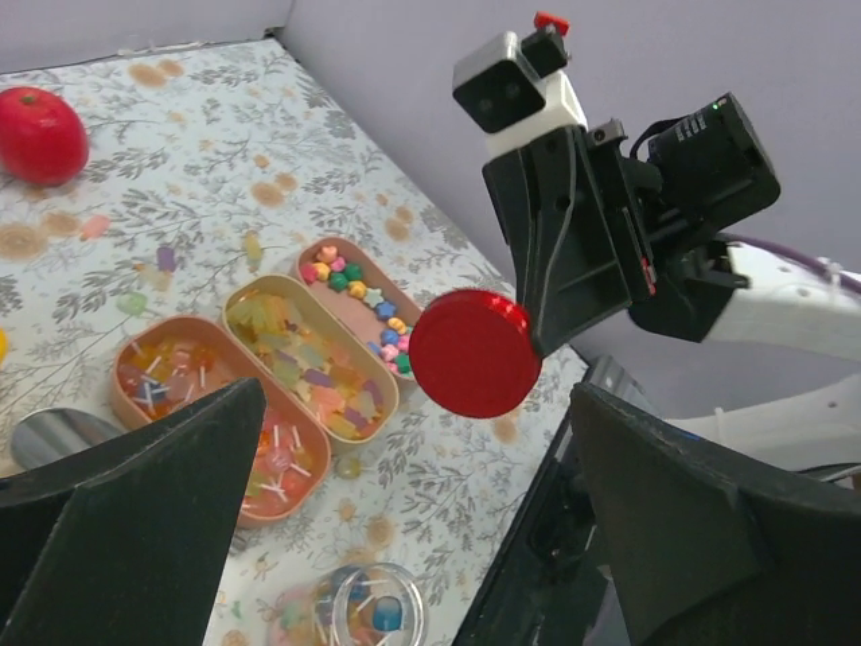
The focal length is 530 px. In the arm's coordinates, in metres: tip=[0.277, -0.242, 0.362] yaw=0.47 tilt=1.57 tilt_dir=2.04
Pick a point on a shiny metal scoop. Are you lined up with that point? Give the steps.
Shiny metal scoop: at (49, 436)
Where the gripper would land, going straight down: (167, 608)
Error right in the picture: about -0.109 m
Error up in the picture: about 0.078 m
Picture right, in the arm's axes = (cos(yaw), sin(yaw)) = (cos(0.47), sin(0.47)) = (0.892, 0.453)
Picture up, in the arm's axes = (-sin(yaw), cos(yaw)) = (-0.453, 0.892)
Move = error right * picture right + error up * picture up = -0.109 * (0.892, 0.453) + 0.078 * (-0.453, 0.892) = (-0.133, 0.020) m
New position = tip + move = (0.277, -0.242) + (-0.133, 0.020) = (0.144, -0.222) m
Distance to move = sqrt((-0.133)^2 + 0.020^2) = 0.134 m
Lined up (within 0.02 m)? 0.134 >= 0.02, so no
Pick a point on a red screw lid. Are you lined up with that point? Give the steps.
Red screw lid: at (474, 360)
Where the gripper would land, going straight down: (167, 608)
Error right in the picture: about 0.058 m
Error up in the picture: about 0.061 m
Picture right, in the arm's axes = (cos(yaw), sin(yaw)) = (cos(0.47), sin(0.47)) = (0.892, 0.453)
Picture up, in the arm's axes = (-sin(yaw), cos(yaw)) = (-0.453, 0.892)
Move = error right * picture right + error up * picture up = 0.058 * (0.892, 0.453) + 0.061 * (-0.453, 0.892) = (0.024, 0.081) m
New position = tip + move = (0.277, -0.242) + (0.024, 0.081) = (0.301, -0.161) m
Distance to move = sqrt(0.024^2 + 0.081^2) = 0.084 m
Lined up (within 0.02 m)? 0.084 >= 0.02, so no
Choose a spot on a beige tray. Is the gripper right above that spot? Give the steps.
Beige tray: at (283, 285)
Where the gripper would land, going straight down: (167, 608)
Error right in the picture: about 0.019 m
Error up in the picture: about 0.291 m
Picture right, in the arm's axes = (cos(yaw), sin(yaw)) = (cos(0.47), sin(0.47)) = (0.892, 0.453)
Picture up, in the arm's axes = (-sin(yaw), cos(yaw)) = (-0.453, 0.892)
Move = error right * picture right + error up * picture up = 0.019 * (0.892, 0.453) + 0.291 * (-0.453, 0.892) = (-0.115, 0.268) m
New position = tip + move = (0.277, -0.242) + (-0.115, 0.268) = (0.162, 0.026) m
Distance to move = sqrt((-0.115)^2 + 0.268^2) = 0.292 m
Lined up (within 0.02 m)? 0.292 >= 0.02, so no
